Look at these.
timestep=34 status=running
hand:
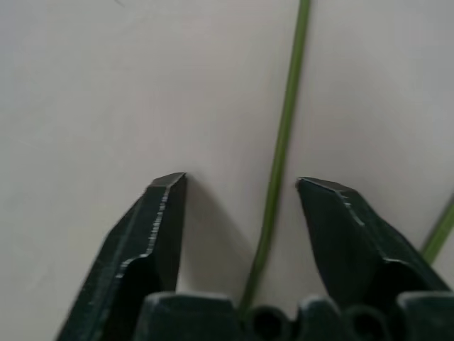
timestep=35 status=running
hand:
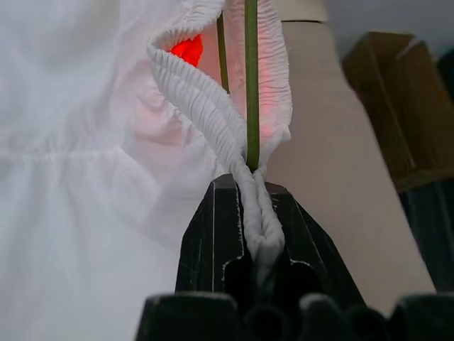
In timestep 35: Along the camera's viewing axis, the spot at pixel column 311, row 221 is three inches out.
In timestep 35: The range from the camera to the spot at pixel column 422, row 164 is thirty-three inches.
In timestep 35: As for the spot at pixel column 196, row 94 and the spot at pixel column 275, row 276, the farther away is the spot at pixel column 196, row 94.
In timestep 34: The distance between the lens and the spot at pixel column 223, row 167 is four inches.
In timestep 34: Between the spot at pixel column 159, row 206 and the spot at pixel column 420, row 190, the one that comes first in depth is the spot at pixel column 159, row 206.
